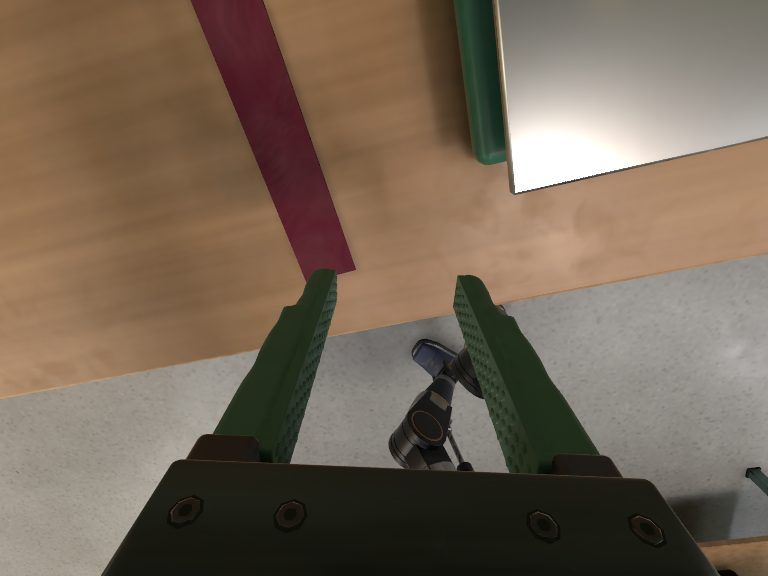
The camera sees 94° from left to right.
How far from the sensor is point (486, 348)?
115mm

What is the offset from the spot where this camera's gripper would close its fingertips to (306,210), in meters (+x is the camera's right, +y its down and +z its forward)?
(-0.060, -0.055, 0.084)

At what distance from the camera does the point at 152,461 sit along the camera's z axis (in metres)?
1.591

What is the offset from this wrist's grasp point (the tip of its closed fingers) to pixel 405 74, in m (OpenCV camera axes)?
(0.008, -0.131, 0.050)

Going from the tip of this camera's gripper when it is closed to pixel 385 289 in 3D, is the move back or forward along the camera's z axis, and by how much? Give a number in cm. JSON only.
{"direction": "forward", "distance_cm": 10.9}

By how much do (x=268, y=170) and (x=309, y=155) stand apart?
0.030 meters

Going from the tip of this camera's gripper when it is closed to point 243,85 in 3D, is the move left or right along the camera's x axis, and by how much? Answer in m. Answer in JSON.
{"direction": "left", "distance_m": 0.093}

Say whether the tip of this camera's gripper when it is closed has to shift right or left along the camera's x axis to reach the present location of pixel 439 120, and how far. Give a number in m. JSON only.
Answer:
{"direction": "right", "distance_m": 0.030}

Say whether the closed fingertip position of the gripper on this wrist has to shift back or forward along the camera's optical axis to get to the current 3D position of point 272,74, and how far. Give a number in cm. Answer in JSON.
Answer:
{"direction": "forward", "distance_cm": 5.0}

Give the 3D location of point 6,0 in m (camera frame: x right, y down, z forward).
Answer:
(-0.221, -0.169, 0.209)

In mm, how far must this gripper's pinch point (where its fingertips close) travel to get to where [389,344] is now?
1158

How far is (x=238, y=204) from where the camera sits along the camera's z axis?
25.3 centimetres

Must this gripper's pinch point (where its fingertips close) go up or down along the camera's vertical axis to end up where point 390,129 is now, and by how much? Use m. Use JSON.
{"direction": "up", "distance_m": 0.103}

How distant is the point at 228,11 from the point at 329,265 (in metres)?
0.163

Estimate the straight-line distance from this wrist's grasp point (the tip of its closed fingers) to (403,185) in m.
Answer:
0.105

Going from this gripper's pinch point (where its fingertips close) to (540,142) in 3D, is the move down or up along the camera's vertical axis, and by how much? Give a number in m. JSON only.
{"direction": "up", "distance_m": 0.068}

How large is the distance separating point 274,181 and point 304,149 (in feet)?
0.100

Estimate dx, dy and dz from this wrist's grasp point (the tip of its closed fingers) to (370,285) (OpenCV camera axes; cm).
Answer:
(-1.6, -0.2, 10.8)

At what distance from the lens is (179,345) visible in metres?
0.303

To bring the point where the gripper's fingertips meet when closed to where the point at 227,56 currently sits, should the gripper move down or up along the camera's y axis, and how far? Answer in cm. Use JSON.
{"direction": "up", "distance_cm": 14.0}
